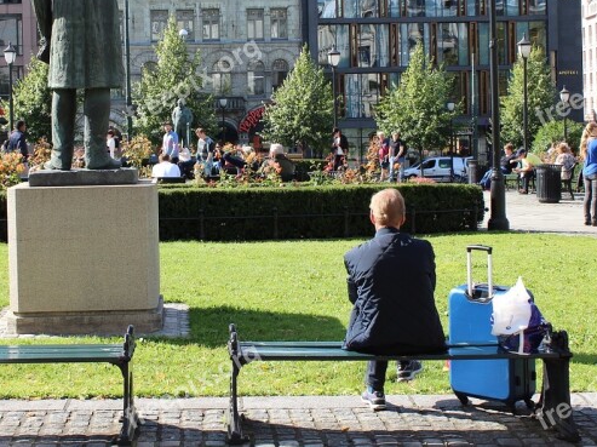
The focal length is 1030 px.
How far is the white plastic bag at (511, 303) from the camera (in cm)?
621.5
